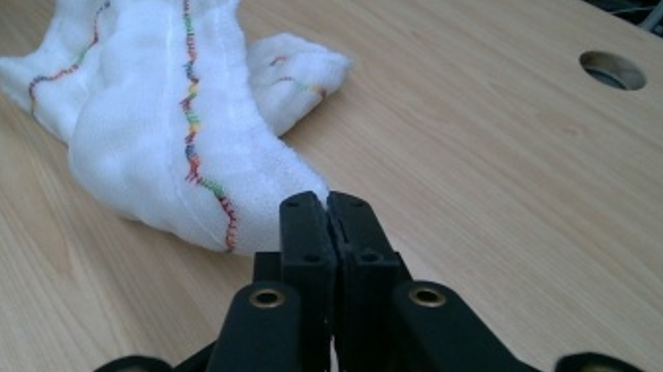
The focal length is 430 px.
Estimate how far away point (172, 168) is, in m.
0.166
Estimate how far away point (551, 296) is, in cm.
21.0
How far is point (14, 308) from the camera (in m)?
0.185
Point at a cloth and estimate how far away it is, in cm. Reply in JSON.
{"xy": [156, 128], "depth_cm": 17.7}
